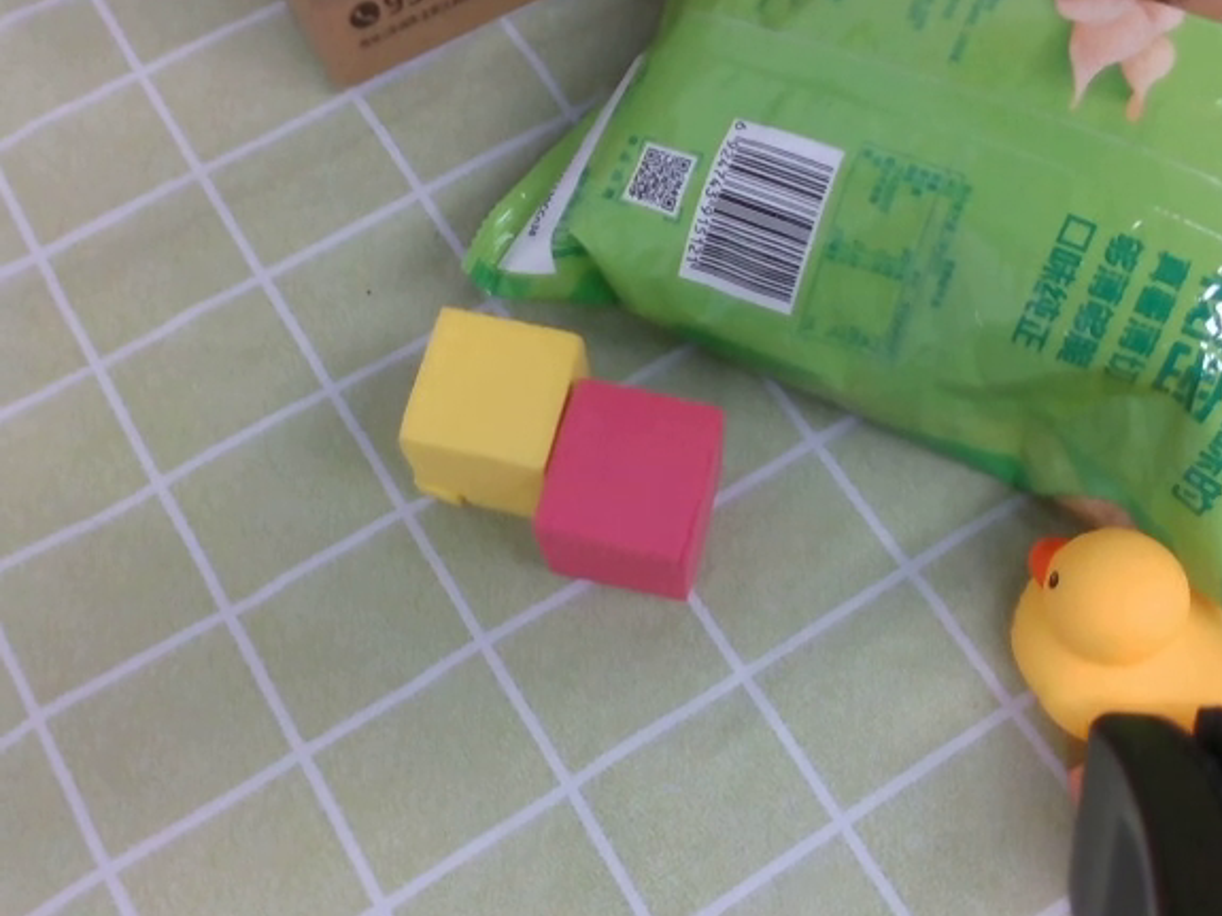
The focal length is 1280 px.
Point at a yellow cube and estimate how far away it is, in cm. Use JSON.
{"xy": [494, 381], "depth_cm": 30.5}
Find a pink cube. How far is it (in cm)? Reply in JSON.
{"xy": [630, 485], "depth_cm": 29.3}
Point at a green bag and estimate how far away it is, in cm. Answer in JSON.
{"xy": [1027, 219], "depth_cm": 28.4}
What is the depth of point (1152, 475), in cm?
29.3
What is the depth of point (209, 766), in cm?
30.9
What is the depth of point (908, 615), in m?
0.319
